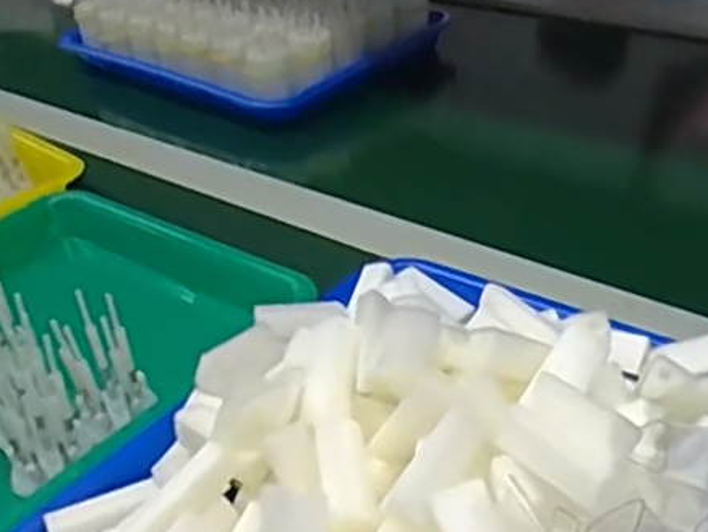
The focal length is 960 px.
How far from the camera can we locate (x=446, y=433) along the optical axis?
34.3cm

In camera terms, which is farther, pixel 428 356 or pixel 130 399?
pixel 130 399

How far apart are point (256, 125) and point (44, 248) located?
0.692 feet

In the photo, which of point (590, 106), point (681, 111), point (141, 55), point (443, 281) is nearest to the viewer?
point (443, 281)

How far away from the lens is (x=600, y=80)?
74.00 inches

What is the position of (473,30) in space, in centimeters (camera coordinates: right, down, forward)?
(18.1, -35.5, 143.8)

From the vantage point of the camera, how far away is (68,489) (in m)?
0.41

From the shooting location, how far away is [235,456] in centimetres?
37.5

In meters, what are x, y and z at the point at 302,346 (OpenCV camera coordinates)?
(-0.022, 0.034, 0.410)

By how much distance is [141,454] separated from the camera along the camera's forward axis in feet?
1.40

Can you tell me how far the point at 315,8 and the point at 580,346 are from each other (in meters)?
0.51

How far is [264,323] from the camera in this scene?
18.11 inches

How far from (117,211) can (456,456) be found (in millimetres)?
424

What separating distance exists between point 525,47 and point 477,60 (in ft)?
0.44

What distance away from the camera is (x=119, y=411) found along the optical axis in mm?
469

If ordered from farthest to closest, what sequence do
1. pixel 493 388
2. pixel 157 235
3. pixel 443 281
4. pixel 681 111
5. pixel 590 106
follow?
1. pixel 590 106
2. pixel 681 111
3. pixel 157 235
4. pixel 443 281
5. pixel 493 388

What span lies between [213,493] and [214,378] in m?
0.05

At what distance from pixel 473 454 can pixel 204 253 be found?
1.542 ft

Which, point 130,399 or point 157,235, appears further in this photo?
point 157,235

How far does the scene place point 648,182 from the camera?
5.156 feet

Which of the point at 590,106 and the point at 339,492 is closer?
the point at 339,492

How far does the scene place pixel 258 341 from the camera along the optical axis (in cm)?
44.0

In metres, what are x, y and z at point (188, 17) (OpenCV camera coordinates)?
(-0.141, -0.213, 0.821)
